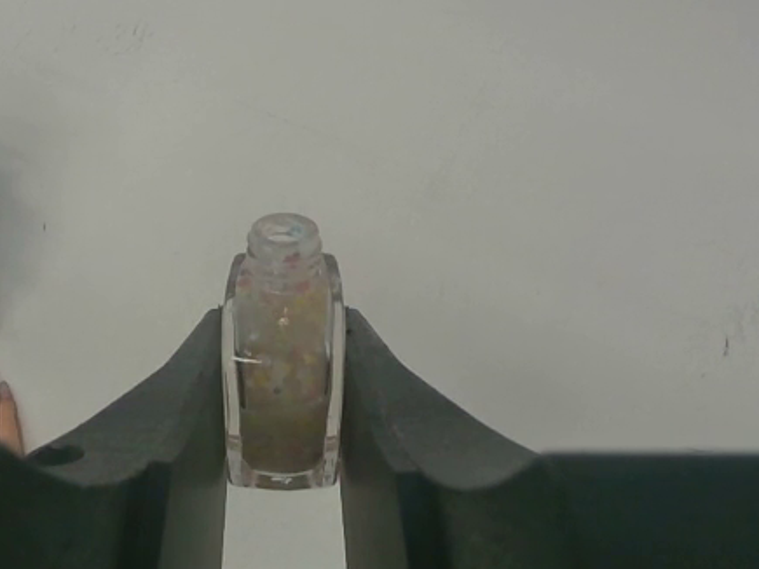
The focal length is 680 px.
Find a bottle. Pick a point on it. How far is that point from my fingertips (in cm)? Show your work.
Where the fingertips would meet: pixel (285, 323), depth ≈ 14.9 cm
Bottle: pixel (283, 304), depth ≈ 11.2 cm
Ahead = object depth − fingertip depth = 11.2 − 14.9 = -3.7 cm
Right of the fingertips ≈ 0.0 cm
Down from the fingertips ≈ -0.7 cm
Total distance = √(ahead² + right² + down²) = √((-3.7)² + 0.0² + (-0.7)²) = 3.8 cm
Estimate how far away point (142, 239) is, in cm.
57.1
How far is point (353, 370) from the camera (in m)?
0.11
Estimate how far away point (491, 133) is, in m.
0.52
